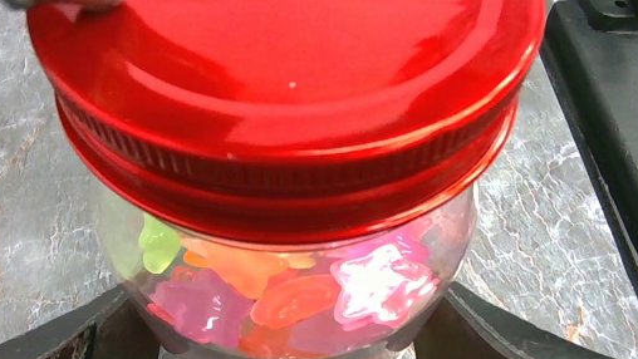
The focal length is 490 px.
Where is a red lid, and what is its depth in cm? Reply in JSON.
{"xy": [303, 78], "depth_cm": 5.0}
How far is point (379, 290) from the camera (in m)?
0.073
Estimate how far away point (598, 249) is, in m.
0.189
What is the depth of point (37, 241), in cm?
18.8
